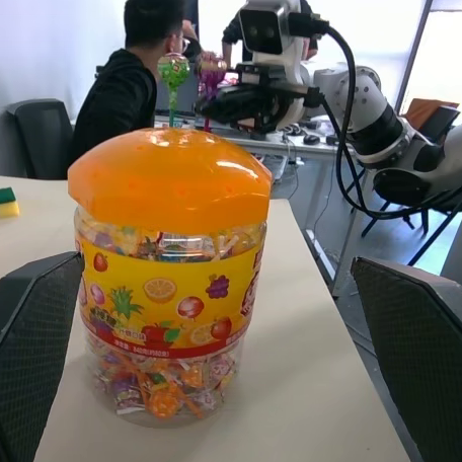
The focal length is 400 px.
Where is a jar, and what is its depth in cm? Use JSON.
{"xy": [170, 302], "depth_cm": 25.0}
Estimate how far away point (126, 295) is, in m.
0.254
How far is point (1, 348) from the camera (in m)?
0.060
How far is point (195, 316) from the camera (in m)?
0.255
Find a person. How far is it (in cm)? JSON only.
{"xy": [122, 88], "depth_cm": 106.6}
